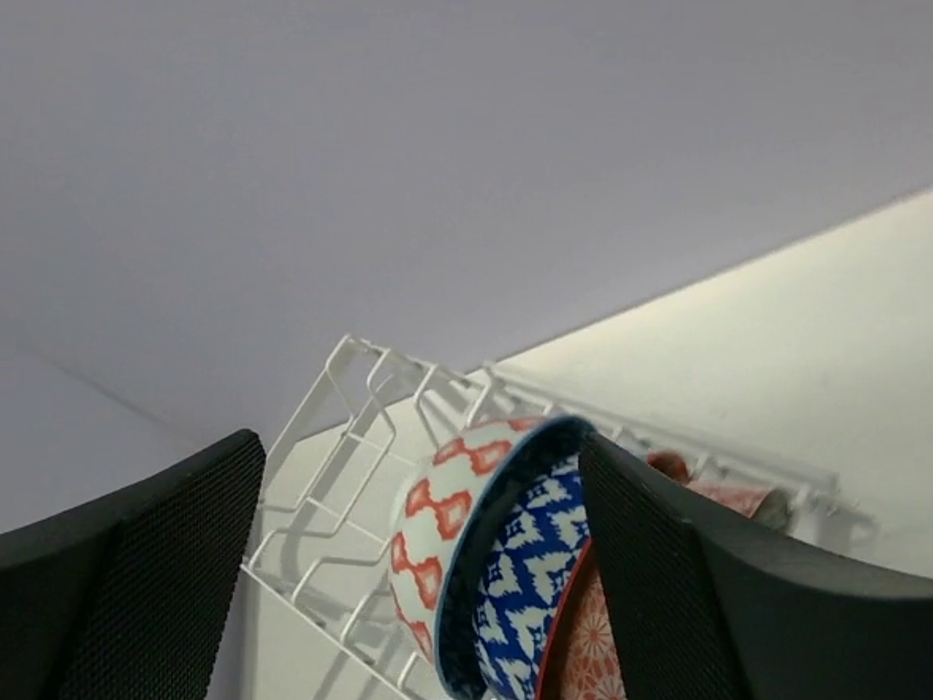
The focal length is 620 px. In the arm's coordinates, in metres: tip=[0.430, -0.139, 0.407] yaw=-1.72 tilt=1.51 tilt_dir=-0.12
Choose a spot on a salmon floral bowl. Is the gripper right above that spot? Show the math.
Salmon floral bowl: pixel (585, 694)
Going straight down, the gripper lands at: (514, 537)
Gap right in the image ≈ 0.015 m
Gap up in the image ≈ -0.044 m
Image right, in the arm's axes = (cos(yaw), sin(yaw)) = (cos(-1.72), sin(-1.72)) = (-0.149, -0.989)
Image up, in the arm's axes = (-sin(yaw), cos(yaw)) = (0.989, -0.149)
Move = gap right × image right + gap up × image up = 0.015 × (-0.149, -0.989) + (-0.044) × (0.989, -0.149) = (-0.046, -0.008) m
Target = tip + move = (0.430, -0.139) + (-0.046, -0.008) = (0.384, -0.147) m
Distance to move = √((-0.046)² + (-0.008)²) = 0.047 m
Lined up (within 0.02 m)? 0.047 ≥ 0.02, so no
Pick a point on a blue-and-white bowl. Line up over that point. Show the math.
Blue-and-white bowl: pixel (526, 589)
Going straight down, the gripper lands at: (514, 537)
Gap right in the image ≈ 0.004 m
Gap up in the image ≈ -0.018 m
Image right, in the arm's axes = (cos(yaw), sin(yaw)) = (cos(-1.72), sin(-1.72)) = (-0.149, -0.989)
Image up, in the arm's axes = (-sin(yaw), cos(yaw)) = (0.989, -0.149)
Move = gap right × image right + gap up × image up = 0.004 × (-0.149, -0.989) + (-0.018) × (0.989, -0.149) = (-0.018, -0.001) m
Target = tip + move = (0.430, -0.139) + (-0.018, -0.001) = (0.412, -0.140) m
Distance to move = √((-0.018)² + (-0.001)²) = 0.018 m
Lined up already (within 0.02 m)? 0.018 < 0.02, so yes
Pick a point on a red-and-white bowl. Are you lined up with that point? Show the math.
Red-and-white bowl: pixel (426, 534)
Going straight down, the gripper lands at: (514, 537)
Gap right in the image ≈ -0.029 m
Gap up in the image ≈ 0.004 m
Image right, in the arm's axes = (cos(yaw), sin(yaw)) = (cos(-1.72), sin(-1.72)) = (-0.149, -0.989)
Image up, in the arm's axes = (-sin(yaw), cos(yaw)) = (0.989, -0.149)
Move = gap right × image right + gap up × image up = -0.029 × (-0.149, -0.989) + 0.004 × (0.989, -0.149) = (0.008, 0.028) m
Target = tip + move = (0.430, -0.139) + (0.008, 0.028) = (0.438, -0.111) m
Distance to move = √(0.008² + 0.028²) = 0.029 m
Lined up (within 0.02 m)? 0.029 ≥ 0.02, so no
